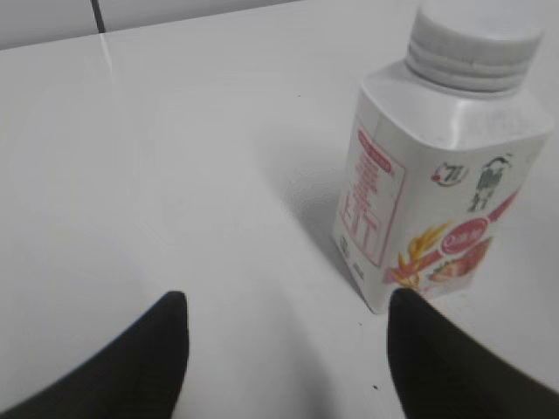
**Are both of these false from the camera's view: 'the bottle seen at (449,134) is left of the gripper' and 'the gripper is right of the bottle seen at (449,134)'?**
yes

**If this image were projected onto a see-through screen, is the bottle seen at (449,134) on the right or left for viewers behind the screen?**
left

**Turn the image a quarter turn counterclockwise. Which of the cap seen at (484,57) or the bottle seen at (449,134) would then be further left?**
the cap

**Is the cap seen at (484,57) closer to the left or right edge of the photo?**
right

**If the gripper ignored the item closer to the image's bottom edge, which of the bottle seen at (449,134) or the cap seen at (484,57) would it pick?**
the cap

